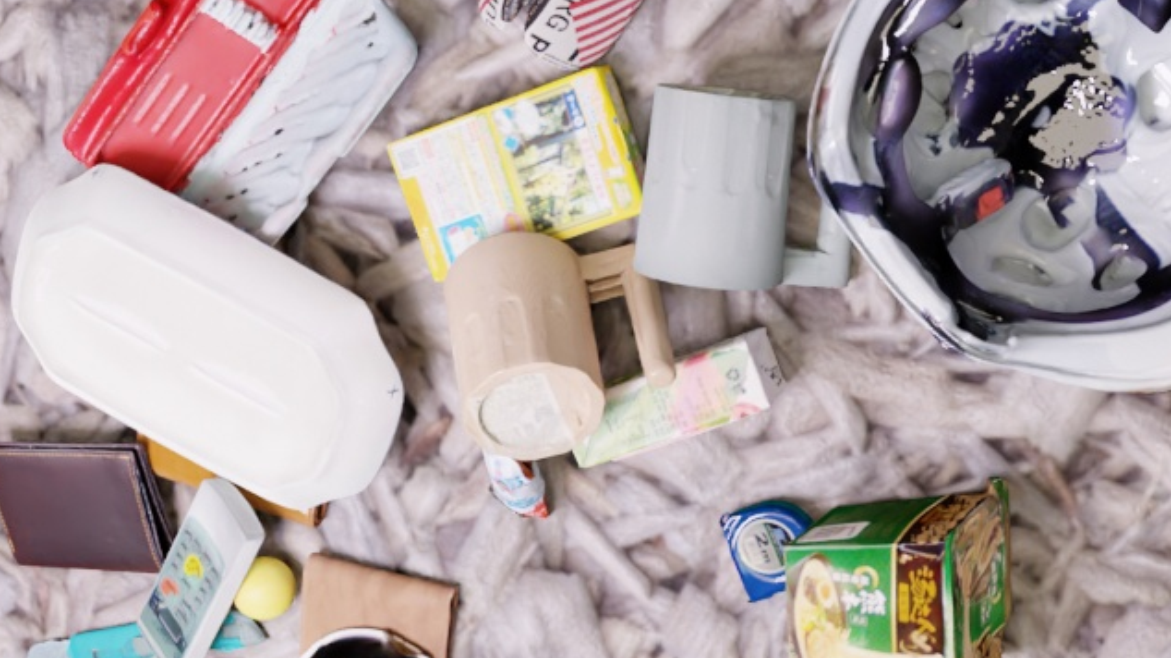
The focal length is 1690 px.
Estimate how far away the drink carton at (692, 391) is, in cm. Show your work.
Edges: (573, 453), (782, 371)
Actual span ~ 13.0 cm
Span in the image = sqrt((782 - 573)**2 + (453 - 371)**2) = 225 px
Distance from the camera = focal length * actual span / span in the image = 1690 * 13.0 / 225 = 97.6 cm
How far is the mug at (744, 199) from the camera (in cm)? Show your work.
Edges: (635, 241), (849, 241)
Actual span ~ 11.8 cm
Span in the image = 849 - 635 = 214 px
Distance from the camera = focal length * actual span / span in the image = 1690 * 11.8 / 214 = 93.2 cm
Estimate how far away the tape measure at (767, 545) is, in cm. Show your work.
Edges: (747, 505), (782, 592)
Actual span ~ 5.5 cm
Span in the image = sqrt((782 - 747)**2 + (592 - 505)**2) = 94 px
Distance from the camera = focal length * actual span / span in the image = 1690 * 5.5 / 94 = 98.9 cm
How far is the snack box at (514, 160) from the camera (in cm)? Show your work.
Edges: (408, 209), (631, 134)
Actual span ~ 13.7 cm
Span in the image = sqrt((631 - 408)**2 + (209 - 134)**2) = 235 px
Distance from the camera = focal length * actual span / span in the image = 1690 * 13.7 / 235 = 98.5 cm
